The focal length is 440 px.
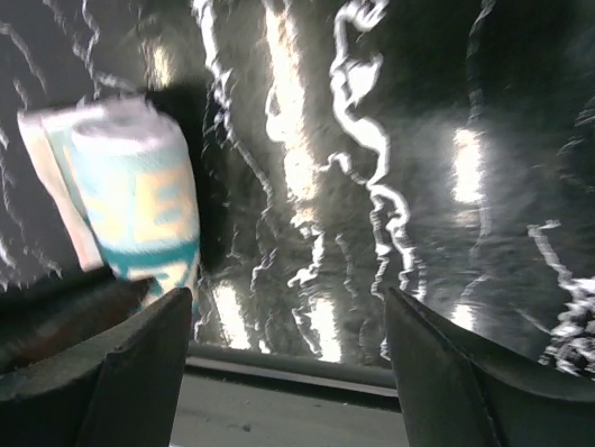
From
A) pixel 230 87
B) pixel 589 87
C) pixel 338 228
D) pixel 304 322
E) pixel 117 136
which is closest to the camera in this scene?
pixel 589 87

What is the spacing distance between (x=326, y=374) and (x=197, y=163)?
0.610ft

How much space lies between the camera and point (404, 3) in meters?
0.19

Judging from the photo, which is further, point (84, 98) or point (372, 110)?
point (84, 98)

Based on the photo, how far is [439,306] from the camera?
0.27m

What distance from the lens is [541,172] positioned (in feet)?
0.69

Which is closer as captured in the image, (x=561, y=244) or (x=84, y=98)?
(x=561, y=244)

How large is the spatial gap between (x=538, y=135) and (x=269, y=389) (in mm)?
274

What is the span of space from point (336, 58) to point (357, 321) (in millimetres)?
168

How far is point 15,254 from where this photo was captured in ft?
1.25

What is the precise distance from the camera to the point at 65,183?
31.0cm

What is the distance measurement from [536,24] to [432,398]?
163mm

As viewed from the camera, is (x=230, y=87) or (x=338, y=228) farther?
(x=338, y=228)

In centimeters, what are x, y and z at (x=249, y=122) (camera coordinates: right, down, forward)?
(-2.7, -5.6, 24.6)

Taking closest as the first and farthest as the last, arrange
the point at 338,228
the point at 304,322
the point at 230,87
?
1. the point at 230,87
2. the point at 338,228
3. the point at 304,322

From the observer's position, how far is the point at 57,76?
271 millimetres

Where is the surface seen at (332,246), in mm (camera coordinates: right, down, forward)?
(22, 14, 271)

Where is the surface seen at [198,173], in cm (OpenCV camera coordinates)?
(-6.2, -3.1, 27.5)

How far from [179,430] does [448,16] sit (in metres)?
0.43

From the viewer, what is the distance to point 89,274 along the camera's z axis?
0.26m

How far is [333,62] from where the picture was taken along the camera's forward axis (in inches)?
8.50

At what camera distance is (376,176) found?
0.24 meters

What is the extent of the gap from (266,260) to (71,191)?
0.15 metres
